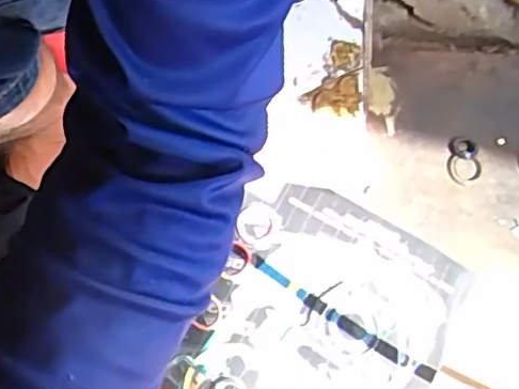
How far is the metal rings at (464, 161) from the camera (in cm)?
76.2
